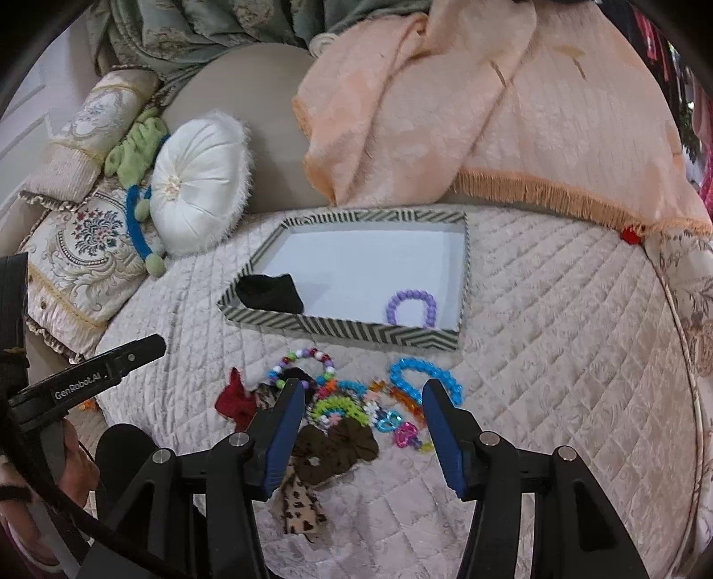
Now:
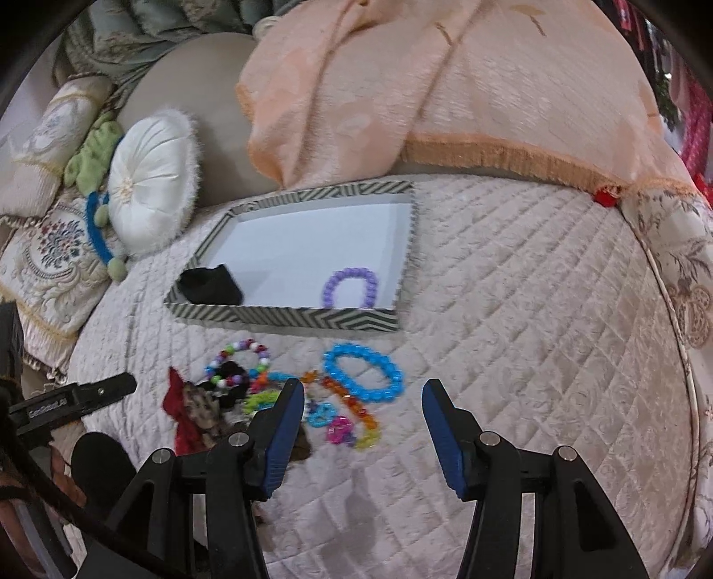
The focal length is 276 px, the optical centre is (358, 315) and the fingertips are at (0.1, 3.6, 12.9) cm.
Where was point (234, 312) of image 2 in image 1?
[299, 321]
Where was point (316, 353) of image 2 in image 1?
[381, 365]
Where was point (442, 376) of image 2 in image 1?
[493, 391]
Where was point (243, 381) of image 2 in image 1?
[310, 387]
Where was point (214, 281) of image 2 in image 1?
[277, 290]
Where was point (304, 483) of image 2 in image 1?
[369, 483]
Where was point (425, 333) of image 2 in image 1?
[479, 353]
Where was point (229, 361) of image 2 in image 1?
[294, 367]
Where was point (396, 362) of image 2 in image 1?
[456, 377]
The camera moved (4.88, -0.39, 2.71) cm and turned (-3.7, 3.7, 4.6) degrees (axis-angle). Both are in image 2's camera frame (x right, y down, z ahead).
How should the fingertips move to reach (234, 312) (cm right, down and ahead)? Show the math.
Match in image 1: (299, 321)
Lens distortion: too large to triangulate
Depth by eye ≈ 28.3 cm
Right of the camera ≈ -13.7 cm
Down from the camera ≈ -0.4 cm
Offset = (right, down, depth) − fingertips = (-13.7, -0.4, 28.3) − (0.1, 3.6, 12.9) = (-13.8, -4.0, 15.4) cm
Would the fingertips close on that exact spot? no
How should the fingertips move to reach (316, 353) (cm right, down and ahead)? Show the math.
Match in image 1: (381, 365)
Lens distortion: small
Without the rotation = (381, 365) rotated by (3.7, -3.7, -4.6) degrees = (366, 345)
Disparity in x = 366 − 316 = 50 px
Pixels from centre = 366 − 358 = 8 px
Depth = (focal length × move right − pixels from centre × move ahead) / disparity = (276 × 4.88 − 8 × 2.71) / 50 = (1346.88 − 21.68) / 50 = 1325.2 / 50 = 26.5 cm
Right of the camera = (x − centre x) × depth / focal length = (316 − 358) × 26.5 / 276 = -4.0 cm
Down from the camera = (y − centre y) × depth / focal length = (353 − 315) × 26.5 / 276 = 3.6 cm
Offset = (right, down, depth) − fingertips = (-4.0, 3.6, 26.5) − (0.1, 3.6, 12.9) = (-4.1, 0.0, 13.6) cm
Would the fingertips close on that exact spot? no
